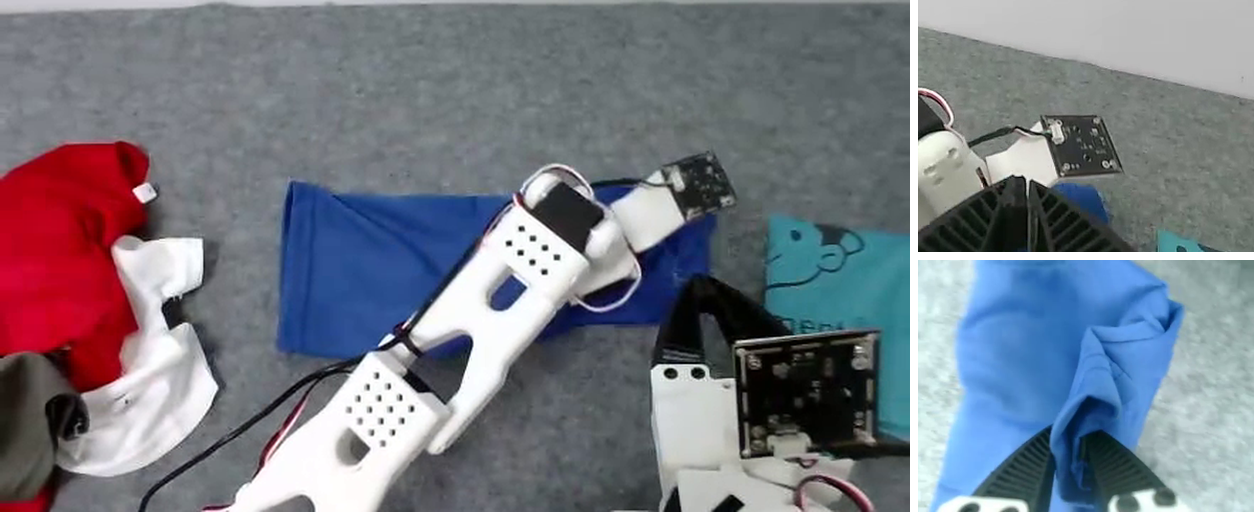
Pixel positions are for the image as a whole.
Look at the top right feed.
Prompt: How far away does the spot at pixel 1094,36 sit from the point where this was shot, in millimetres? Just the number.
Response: 579

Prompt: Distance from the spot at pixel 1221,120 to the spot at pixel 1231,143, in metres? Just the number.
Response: 0.040

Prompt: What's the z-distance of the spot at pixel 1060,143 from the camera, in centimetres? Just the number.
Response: 24.3

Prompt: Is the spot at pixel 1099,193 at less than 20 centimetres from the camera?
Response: No.

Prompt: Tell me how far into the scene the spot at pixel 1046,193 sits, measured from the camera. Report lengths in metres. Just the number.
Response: 0.124

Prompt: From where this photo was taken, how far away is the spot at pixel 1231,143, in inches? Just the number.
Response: 22.3

